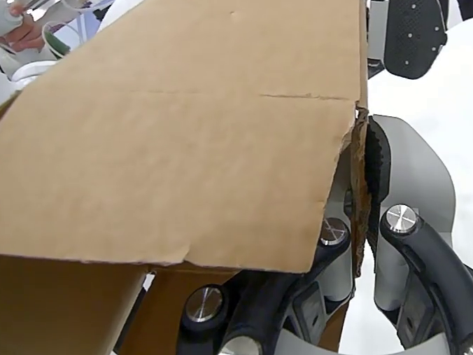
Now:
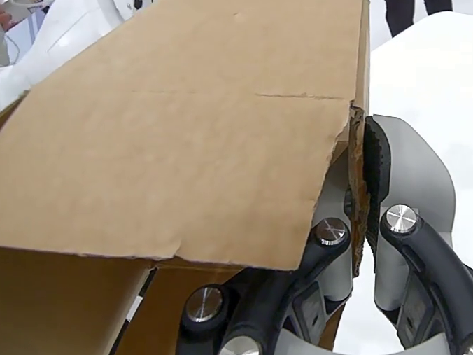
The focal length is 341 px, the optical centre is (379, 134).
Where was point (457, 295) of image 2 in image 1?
on the gripper
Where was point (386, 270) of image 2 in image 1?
on the gripper
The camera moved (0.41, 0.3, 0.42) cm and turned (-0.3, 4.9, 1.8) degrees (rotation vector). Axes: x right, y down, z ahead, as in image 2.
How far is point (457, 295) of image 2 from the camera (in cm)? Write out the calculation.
Same point in image 1: it moves with the camera, so can't triangulate
Estimated depth ≈ 7.0 cm
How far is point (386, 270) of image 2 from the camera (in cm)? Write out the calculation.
Same point in image 1: it moves with the camera, so can't triangulate
Estimated depth ≈ 8.7 cm
